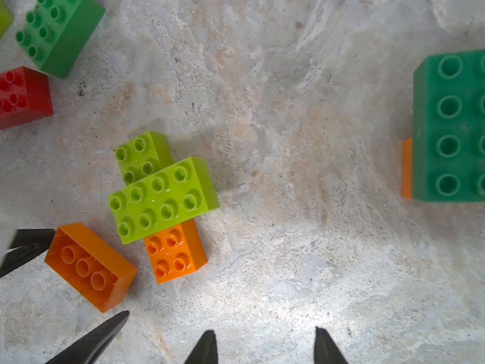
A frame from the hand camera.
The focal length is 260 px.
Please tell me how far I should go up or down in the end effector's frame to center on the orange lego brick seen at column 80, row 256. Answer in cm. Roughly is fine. down: 4
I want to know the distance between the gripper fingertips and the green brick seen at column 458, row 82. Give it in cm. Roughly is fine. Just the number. 13
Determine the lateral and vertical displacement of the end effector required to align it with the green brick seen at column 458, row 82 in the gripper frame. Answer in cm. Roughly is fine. right: 9, up: 8
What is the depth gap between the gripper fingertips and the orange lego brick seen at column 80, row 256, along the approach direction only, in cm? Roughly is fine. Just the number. 9
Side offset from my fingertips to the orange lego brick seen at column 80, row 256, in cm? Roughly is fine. left: 13
